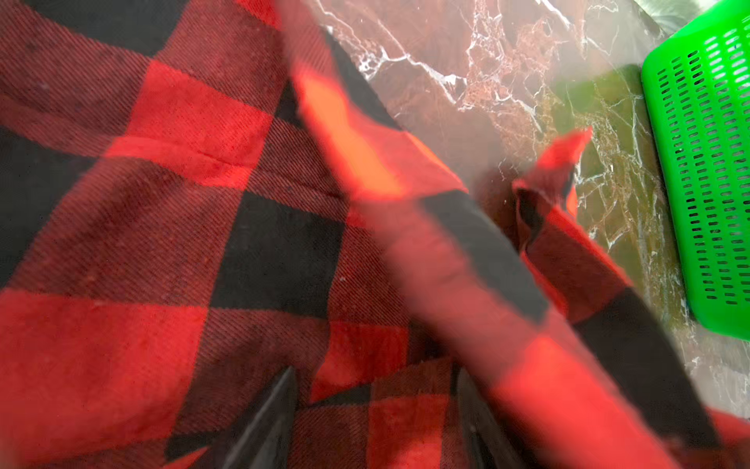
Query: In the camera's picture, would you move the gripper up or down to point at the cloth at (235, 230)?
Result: up
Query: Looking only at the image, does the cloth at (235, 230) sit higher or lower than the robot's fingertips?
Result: higher
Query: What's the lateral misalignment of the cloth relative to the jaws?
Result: 4.4 centimeters left
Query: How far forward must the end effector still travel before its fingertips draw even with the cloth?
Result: 1.6 centimeters
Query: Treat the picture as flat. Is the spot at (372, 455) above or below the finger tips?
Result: below
